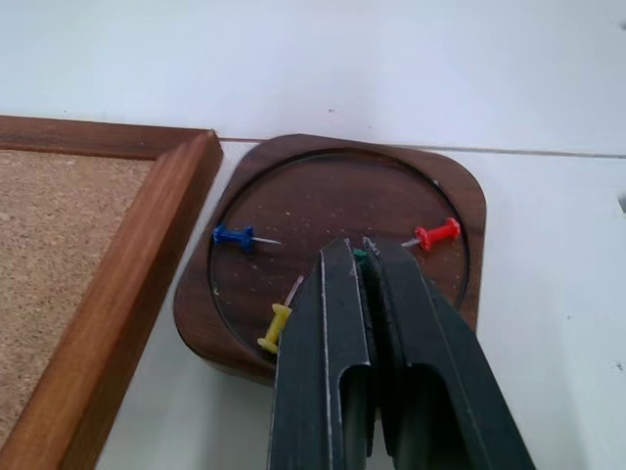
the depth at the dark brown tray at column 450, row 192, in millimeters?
143 mm
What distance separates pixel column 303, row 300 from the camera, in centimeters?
7.0 cm
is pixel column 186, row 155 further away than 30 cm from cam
no
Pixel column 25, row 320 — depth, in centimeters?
12.7 cm
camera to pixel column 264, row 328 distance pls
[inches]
4.7 in
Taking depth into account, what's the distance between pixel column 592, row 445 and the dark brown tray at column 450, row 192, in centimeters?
8.6 cm
